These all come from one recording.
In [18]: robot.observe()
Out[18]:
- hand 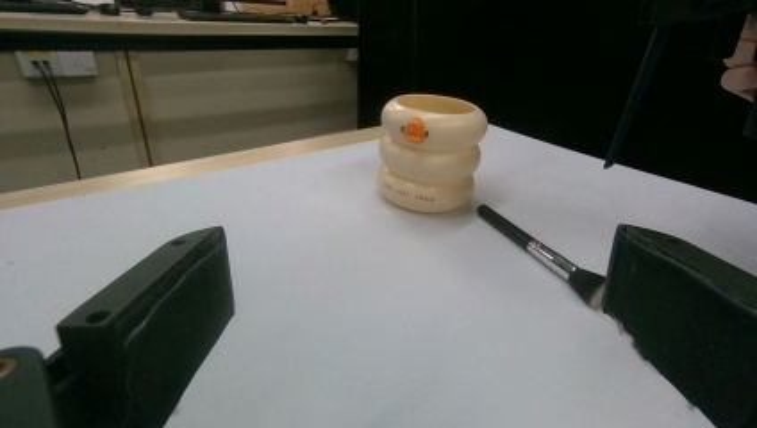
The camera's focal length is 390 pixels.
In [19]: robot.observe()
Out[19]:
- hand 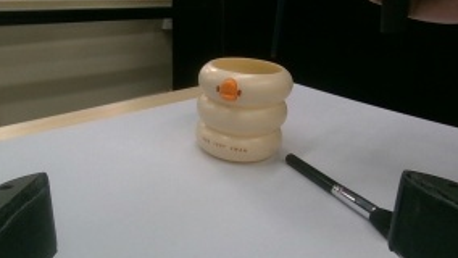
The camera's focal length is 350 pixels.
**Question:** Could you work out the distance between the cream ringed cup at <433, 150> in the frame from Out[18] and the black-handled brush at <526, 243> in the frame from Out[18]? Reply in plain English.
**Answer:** The Euclidean distance from the cream ringed cup at <433, 150> in the frame from Out[18] to the black-handled brush at <526, 243> in the frame from Out[18] measures 115 mm.

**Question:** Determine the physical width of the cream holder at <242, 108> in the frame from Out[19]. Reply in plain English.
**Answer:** The cream holder at <242, 108> in the frame from Out[19] is approximately 96 mm in width.

